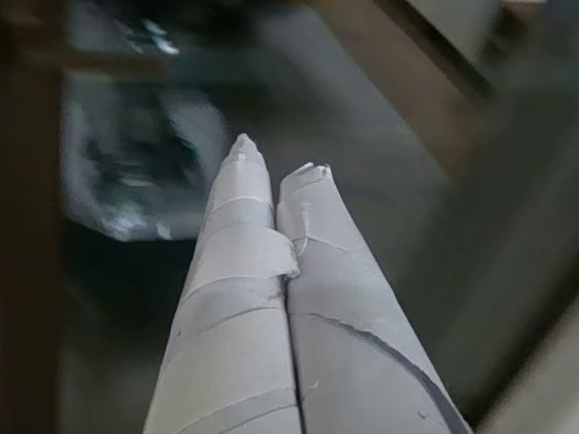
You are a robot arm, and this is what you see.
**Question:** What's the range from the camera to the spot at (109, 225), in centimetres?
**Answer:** About 78.8 cm.

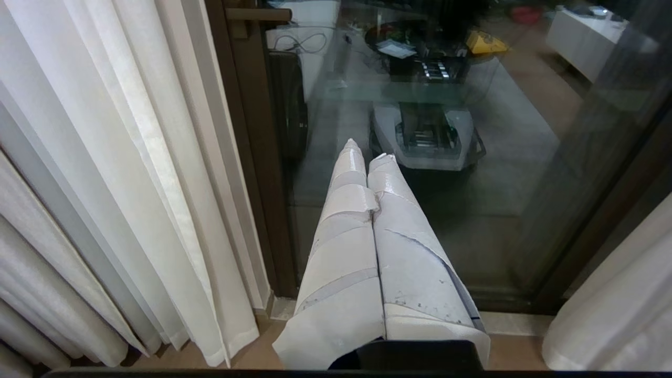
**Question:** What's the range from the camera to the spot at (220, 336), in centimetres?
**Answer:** About 102.4 cm.

